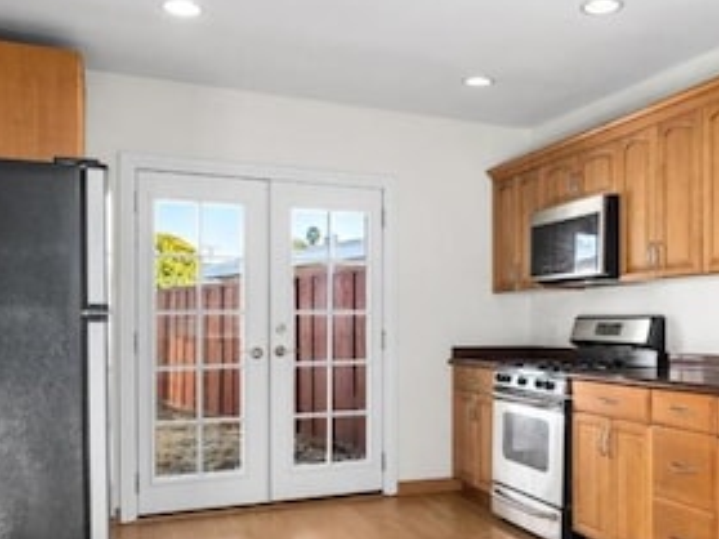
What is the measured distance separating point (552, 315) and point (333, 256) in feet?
5.04

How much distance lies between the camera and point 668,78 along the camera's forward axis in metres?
4.13

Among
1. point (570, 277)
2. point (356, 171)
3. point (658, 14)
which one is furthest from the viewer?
point (356, 171)

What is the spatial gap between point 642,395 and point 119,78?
3.41 meters

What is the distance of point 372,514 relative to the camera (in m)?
4.56

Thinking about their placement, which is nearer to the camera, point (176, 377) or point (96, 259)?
point (96, 259)

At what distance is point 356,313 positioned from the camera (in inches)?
201

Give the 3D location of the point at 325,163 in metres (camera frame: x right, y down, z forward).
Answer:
(-0.18, -0.66, 5.09)

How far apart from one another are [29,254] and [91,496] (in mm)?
836

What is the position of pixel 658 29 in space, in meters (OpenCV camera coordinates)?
(1.43, -1.14, 3.58)

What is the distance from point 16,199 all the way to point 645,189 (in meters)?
2.85

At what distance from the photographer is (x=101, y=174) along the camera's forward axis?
9.41 feet

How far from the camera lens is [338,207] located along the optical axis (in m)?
5.11

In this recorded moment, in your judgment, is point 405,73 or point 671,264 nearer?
point 671,264

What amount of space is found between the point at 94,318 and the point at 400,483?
9.32ft

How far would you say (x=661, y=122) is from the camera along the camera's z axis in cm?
378

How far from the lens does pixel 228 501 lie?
15.7ft

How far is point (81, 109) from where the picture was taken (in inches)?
154

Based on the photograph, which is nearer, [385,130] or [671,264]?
[671,264]

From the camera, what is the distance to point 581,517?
11.9 feet

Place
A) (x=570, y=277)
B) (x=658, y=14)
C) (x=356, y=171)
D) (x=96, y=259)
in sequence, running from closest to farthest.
(x=96, y=259)
(x=658, y=14)
(x=570, y=277)
(x=356, y=171)

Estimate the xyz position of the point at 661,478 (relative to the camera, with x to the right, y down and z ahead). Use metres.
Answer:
(1.29, 0.89, 3.07)

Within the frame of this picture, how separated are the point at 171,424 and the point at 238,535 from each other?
0.82 m
